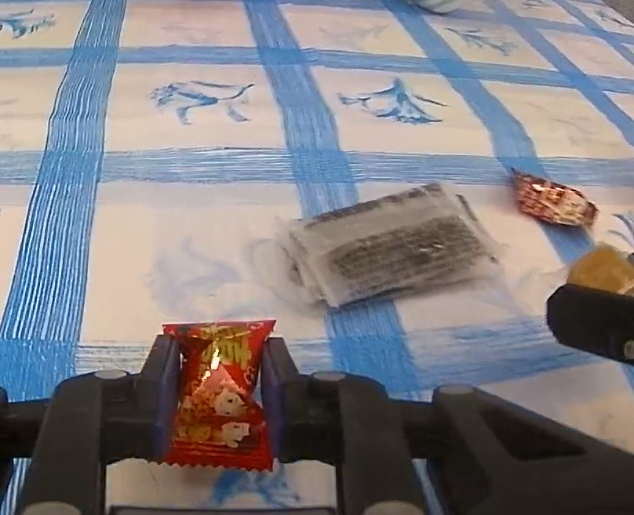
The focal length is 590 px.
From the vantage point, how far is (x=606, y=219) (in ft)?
0.926

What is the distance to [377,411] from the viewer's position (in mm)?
93

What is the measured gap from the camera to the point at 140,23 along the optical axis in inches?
13.92

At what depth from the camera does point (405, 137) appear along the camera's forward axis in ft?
0.978

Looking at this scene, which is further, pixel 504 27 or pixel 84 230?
pixel 504 27

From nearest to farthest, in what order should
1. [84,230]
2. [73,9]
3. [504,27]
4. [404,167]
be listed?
[84,230], [404,167], [73,9], [504,27]

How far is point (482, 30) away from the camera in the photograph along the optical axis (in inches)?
17.30

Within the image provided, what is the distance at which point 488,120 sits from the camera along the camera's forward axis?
1.075 feet

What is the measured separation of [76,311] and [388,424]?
13.8cm

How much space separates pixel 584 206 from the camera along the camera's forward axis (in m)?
0.262

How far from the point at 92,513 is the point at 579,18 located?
0.615m

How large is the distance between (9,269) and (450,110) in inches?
9.77

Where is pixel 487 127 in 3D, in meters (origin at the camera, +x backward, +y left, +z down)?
(-0.320, -0.099, -0.072)

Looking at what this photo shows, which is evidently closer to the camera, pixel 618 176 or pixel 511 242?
pixel 511 242

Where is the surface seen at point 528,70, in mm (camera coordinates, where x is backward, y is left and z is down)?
(-395, -158, -132)

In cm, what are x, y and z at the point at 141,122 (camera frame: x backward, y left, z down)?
(-27.1, 8.5, -6.5)

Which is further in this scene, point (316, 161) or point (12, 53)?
point (12, 53)

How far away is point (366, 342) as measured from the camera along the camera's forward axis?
204 millimetres

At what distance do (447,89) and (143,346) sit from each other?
248 millimetres

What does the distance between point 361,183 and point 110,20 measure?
216mm

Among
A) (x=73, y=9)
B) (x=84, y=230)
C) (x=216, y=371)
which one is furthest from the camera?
(x=73, y=9)

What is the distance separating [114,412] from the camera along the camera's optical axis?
0.094 meters

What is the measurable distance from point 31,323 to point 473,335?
15.8 cm
